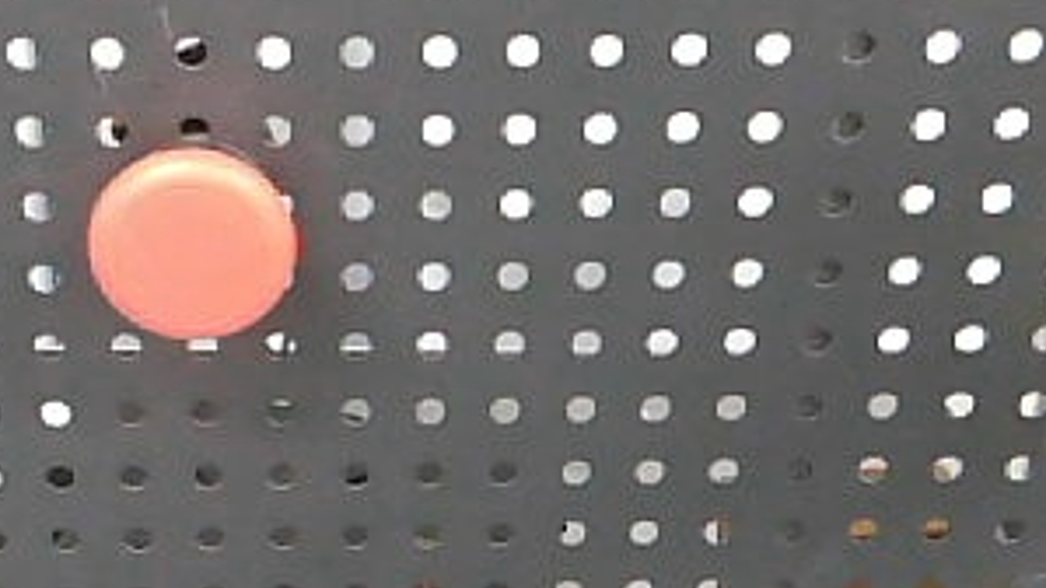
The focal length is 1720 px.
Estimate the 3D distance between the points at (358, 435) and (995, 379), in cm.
13.4
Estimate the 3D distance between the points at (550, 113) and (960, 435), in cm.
11.8
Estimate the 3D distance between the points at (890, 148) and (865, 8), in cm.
2.9
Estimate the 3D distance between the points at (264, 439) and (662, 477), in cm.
8.6
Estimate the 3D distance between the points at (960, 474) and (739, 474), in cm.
4.8
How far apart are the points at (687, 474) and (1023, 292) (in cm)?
7.8
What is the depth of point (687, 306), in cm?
34.9
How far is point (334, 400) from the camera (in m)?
0.361
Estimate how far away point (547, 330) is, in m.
0.352
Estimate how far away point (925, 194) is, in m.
0.341
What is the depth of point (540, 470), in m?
0.368
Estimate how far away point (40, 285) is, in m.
0.347
